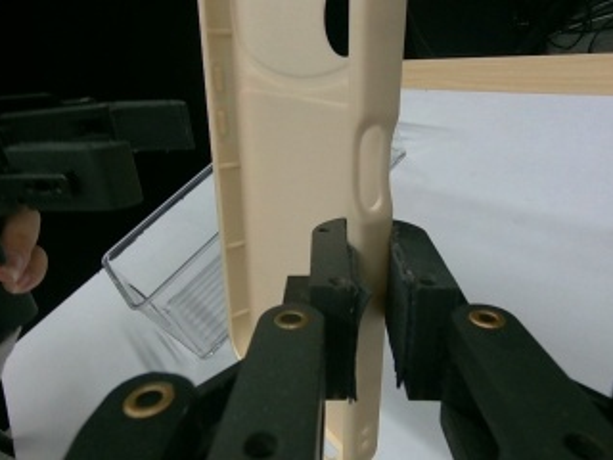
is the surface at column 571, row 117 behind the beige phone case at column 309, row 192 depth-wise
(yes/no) yes
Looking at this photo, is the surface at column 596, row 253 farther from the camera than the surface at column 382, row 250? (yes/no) yes
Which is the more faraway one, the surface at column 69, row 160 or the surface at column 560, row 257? surface at column 560, row 257
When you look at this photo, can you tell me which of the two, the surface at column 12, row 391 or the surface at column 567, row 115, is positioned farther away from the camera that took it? surface at column 12, row 391
